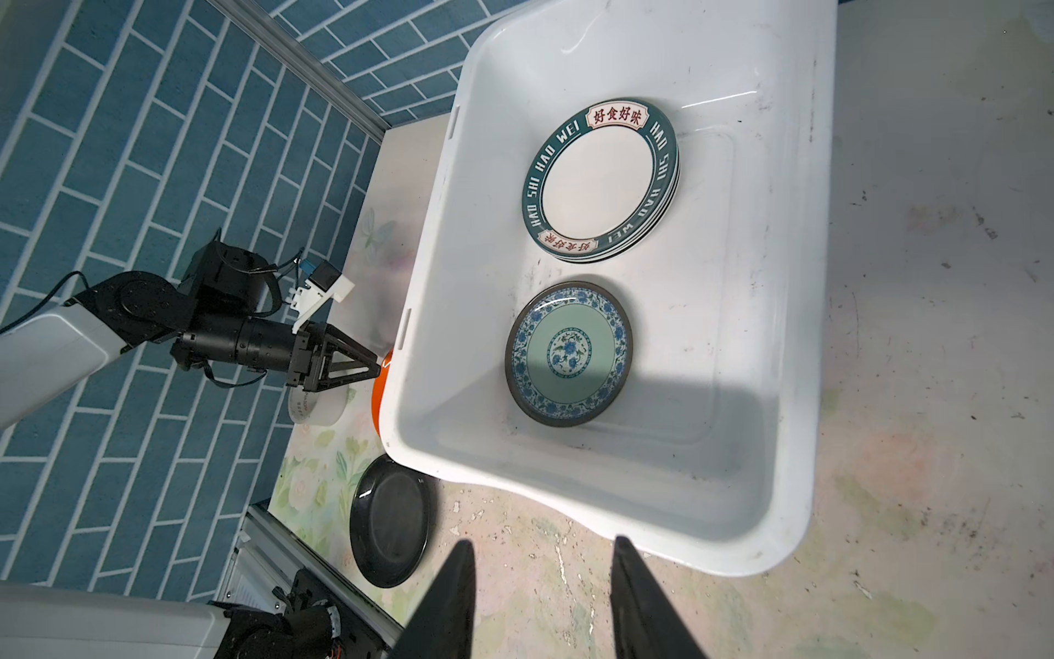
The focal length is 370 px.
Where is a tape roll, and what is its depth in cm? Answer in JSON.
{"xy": [316, 406], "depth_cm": 57.8}
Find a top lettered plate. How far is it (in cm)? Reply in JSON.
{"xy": [599, 182], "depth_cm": 42.5}
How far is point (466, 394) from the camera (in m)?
0.40
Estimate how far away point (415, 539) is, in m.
0.46
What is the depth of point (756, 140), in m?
0.37
